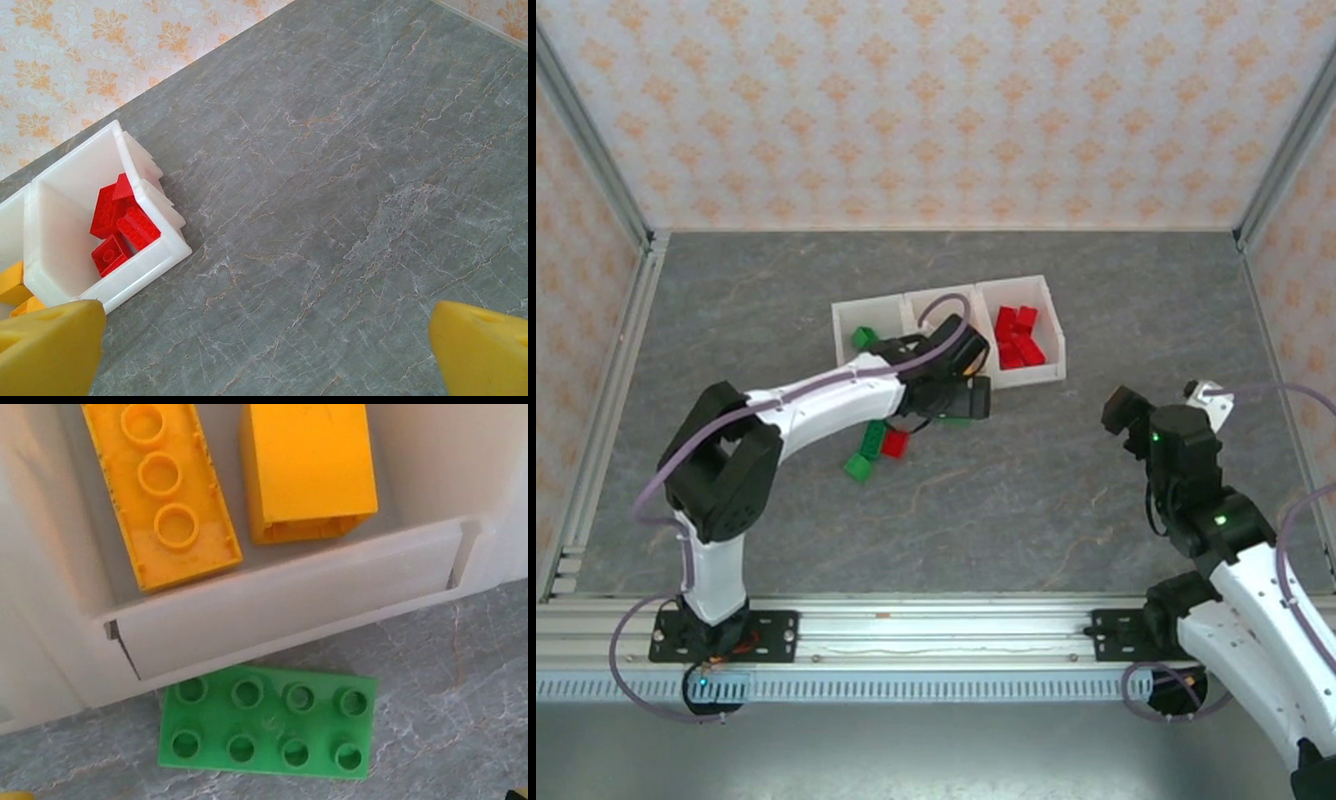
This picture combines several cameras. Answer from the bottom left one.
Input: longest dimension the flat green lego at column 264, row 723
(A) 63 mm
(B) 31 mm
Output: A
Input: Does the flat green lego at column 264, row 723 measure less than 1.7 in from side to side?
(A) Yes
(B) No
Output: A
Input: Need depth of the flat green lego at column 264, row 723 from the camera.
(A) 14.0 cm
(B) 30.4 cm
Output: A
